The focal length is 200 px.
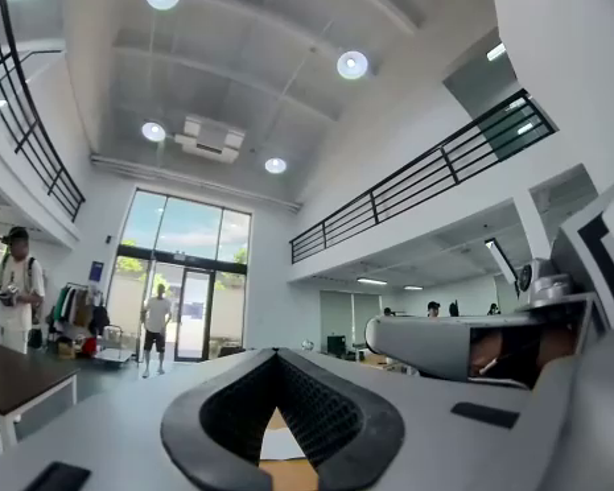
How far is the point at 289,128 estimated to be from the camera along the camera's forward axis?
4427 millimetres

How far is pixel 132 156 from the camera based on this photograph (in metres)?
3.53

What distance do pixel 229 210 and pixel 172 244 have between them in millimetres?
1756

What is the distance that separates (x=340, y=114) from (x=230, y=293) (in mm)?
4982

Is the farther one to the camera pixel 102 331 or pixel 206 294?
pixel 206 294

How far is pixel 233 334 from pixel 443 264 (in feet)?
17.14

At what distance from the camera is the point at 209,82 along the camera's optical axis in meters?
3.06

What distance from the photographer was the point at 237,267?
15.470ft

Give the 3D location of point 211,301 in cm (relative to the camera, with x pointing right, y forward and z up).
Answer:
(-215.7, 413.0, -130.0)

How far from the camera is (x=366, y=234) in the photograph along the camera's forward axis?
3.38 m

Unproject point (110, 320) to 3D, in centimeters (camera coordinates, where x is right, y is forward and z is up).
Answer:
(-389.1, 268.7, -151.0)

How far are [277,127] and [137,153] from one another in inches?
139.93

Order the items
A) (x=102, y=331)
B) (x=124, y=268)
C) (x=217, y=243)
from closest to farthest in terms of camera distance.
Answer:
(x=102, y=331)
(x=124, y=268)
(x=217, y=243)

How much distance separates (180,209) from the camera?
4.30 m

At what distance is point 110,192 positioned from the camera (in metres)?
3.16

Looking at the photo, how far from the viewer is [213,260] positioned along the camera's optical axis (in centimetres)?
441.7

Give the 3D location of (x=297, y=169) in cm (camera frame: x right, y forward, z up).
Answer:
(-23.3, 566.8, 222.7)

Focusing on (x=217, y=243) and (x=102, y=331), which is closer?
(x=102, y=331)

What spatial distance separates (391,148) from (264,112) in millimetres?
2788

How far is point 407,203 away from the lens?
3.03 meters

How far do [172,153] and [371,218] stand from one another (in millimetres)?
4952

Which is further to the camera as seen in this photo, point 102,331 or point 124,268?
point 124,268

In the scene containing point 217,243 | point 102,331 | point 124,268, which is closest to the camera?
point 102,331
